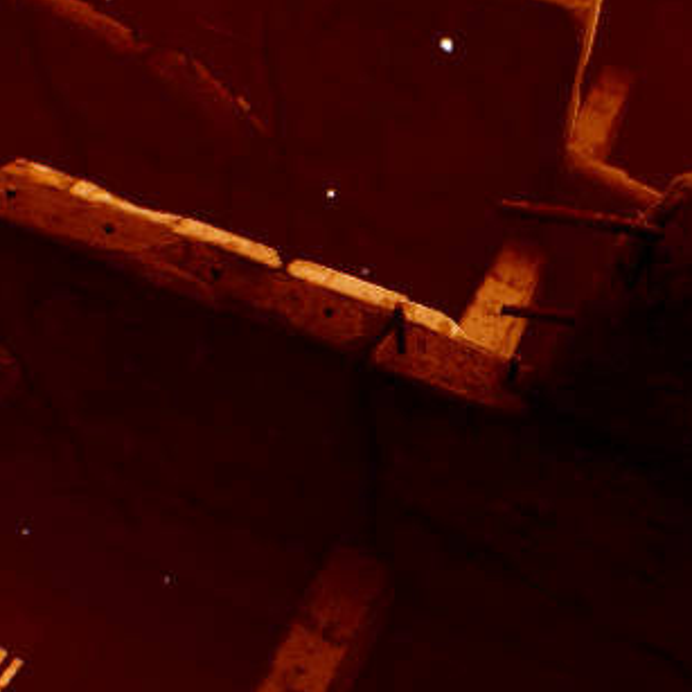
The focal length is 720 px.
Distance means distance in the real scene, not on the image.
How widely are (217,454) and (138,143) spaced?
14.2ft

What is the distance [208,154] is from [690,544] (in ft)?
19.4

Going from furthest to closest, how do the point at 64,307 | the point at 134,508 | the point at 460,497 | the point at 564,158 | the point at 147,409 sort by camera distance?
the point at 134,508, the point at 564,158, the point at 147,409, the point at 64,307, the point at 460,497

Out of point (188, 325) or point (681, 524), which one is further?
point (188, 325)

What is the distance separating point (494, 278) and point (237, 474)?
8.40 feet

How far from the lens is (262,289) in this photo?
3.16 meters

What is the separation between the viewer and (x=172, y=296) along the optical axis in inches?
130

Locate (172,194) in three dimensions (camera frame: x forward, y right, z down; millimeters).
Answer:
(8029, -1720, -1558)

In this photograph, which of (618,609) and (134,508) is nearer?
(618,609)

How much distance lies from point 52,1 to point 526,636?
670 cm

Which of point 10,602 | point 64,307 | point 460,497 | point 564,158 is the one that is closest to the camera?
point 460,497

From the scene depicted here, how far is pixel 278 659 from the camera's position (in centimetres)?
407

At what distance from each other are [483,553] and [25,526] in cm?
689

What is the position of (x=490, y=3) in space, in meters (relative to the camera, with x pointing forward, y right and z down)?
(4.75, 0.99, -2.25)

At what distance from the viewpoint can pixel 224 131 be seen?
6.89m

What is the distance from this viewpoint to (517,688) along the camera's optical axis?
204 inches

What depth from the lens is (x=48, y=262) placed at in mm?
3596

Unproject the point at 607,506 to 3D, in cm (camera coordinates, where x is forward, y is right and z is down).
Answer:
(270, 105, 64)

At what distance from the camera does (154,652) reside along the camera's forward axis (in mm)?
11776

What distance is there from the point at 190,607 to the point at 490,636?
15.3 ft

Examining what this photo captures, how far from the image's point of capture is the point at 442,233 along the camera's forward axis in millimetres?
6493

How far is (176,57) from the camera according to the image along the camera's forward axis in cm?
692

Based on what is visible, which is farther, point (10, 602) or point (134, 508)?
point (10, 602)
